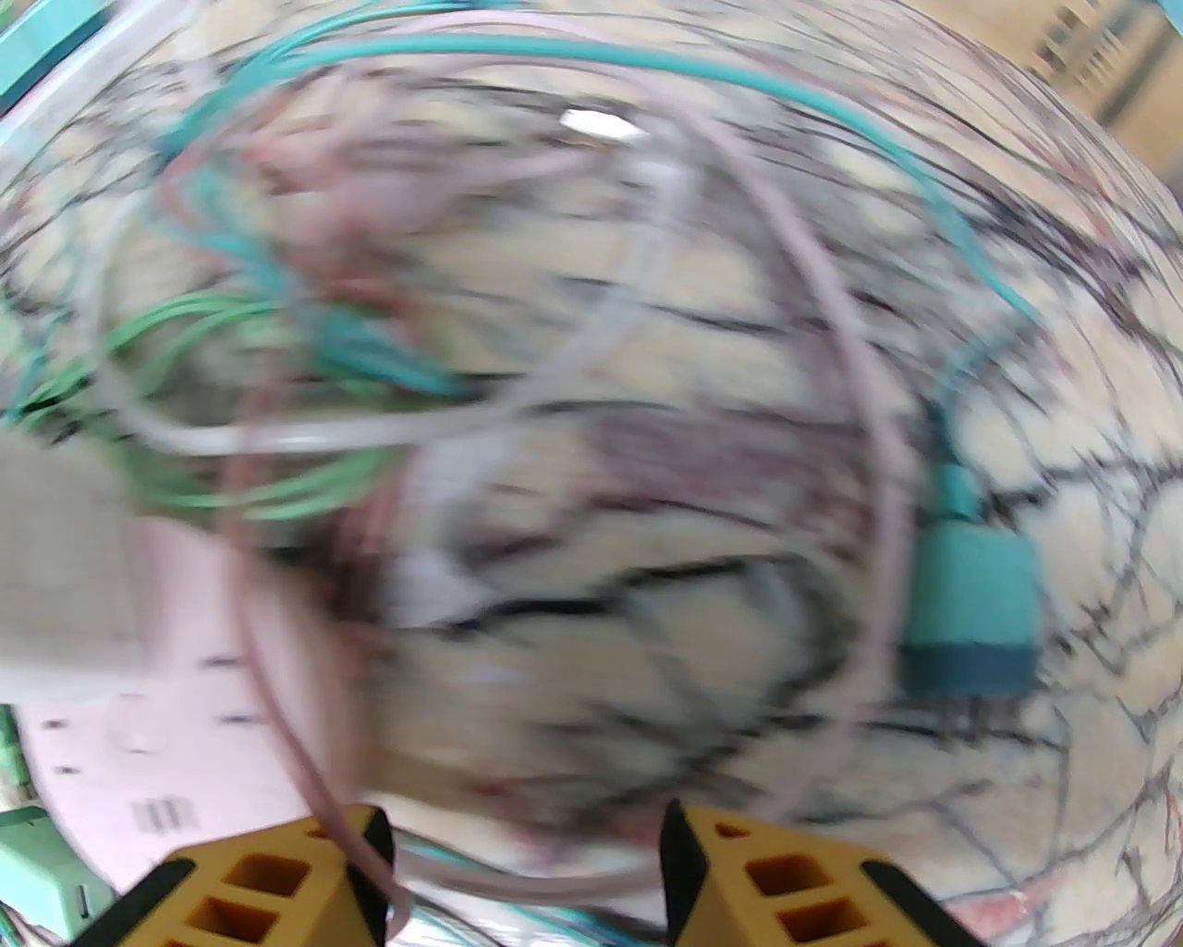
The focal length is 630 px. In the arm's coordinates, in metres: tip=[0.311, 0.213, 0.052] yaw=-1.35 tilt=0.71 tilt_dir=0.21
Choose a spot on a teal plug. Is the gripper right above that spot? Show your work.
Teal plug: pixel (975, 609)
Where the gripper would land: (541, 731)
Offset right in the picture ≈ 0.112 m
Offset up in the picture ≈ 0.022 m
Picture right, in the arm's axes = (cos(yaw), sin(yaw)) = (cos(-1.35), sin(-1.35)) = (0.219, -0.976)
Picture up, in the arm's axes = (-sin(yaw), cos(yaw)) = (0.976, 0.219)
Move = offset right · picture right + offset up · picture up = 0.112 · (0.219, -0.976) + 0.022 · (0.976, 0.219) = (0.046, -0.104) m
New position = tip + move = (0.311, 0.213) + (0.046, -0.104) = (0.357, 0.109) m
Length of the move = √(0.046² + (-0.104)²) = 0.114 m
Lined up (within 0.02 m)? 0.114 ≥ 0.02, so no
